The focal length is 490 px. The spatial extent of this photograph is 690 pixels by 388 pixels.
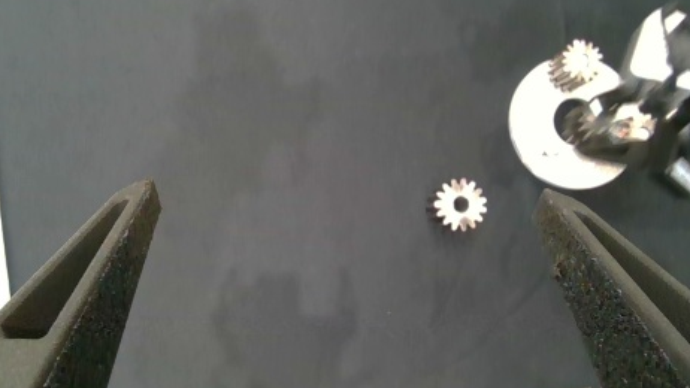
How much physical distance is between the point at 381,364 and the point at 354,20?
35.2cm

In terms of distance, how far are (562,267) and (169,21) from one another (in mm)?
472

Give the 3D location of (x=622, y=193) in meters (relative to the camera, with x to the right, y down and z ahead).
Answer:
(0.288, 0.000, 0.529)

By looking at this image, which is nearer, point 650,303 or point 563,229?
point 650,303

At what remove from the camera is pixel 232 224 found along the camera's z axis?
46.8 centimetres

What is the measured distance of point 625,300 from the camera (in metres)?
0.093

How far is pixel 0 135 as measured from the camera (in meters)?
0.445

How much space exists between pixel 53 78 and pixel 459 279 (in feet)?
1.477

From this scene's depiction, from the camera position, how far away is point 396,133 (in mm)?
504

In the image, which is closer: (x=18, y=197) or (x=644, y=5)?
(x=18, y=197)

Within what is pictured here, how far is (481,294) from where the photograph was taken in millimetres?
495

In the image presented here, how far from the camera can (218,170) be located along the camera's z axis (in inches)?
18.59

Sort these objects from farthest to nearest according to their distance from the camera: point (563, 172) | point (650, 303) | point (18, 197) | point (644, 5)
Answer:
point (644, 5) > point (563, 172) > point (18, 197) > point (650, 303)

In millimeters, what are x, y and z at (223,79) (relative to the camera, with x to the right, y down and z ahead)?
(-123, -115, 484)

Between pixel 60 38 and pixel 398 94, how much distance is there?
0.343 meters

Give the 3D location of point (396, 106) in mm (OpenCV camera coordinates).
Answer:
(51, -89, 507)

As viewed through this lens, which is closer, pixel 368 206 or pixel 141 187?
pixel 141 187

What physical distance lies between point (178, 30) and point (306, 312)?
1.019 ft

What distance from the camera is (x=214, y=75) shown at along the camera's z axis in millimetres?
483

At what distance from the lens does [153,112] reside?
46.9 centimetres

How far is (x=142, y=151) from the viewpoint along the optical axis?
46.3 centimetres

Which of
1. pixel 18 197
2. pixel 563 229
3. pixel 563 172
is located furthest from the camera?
pixel 563 172

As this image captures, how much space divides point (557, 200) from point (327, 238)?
366 millimetres
